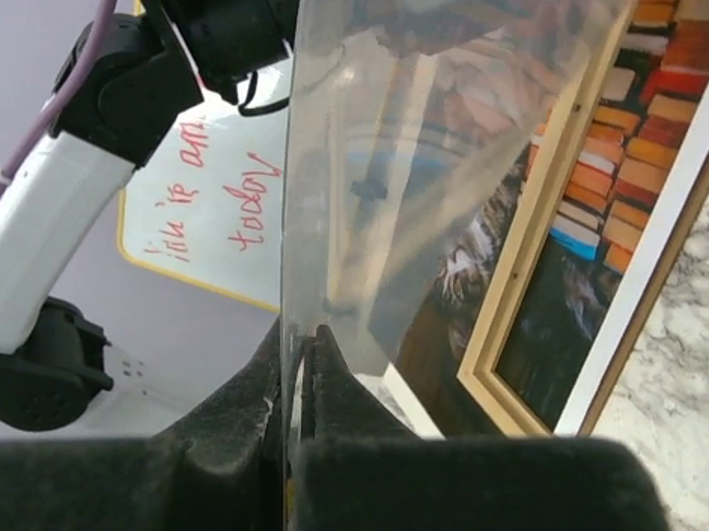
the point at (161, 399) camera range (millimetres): 520
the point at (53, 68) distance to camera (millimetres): 709
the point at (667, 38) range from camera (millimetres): 328
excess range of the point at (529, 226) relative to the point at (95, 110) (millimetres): 95
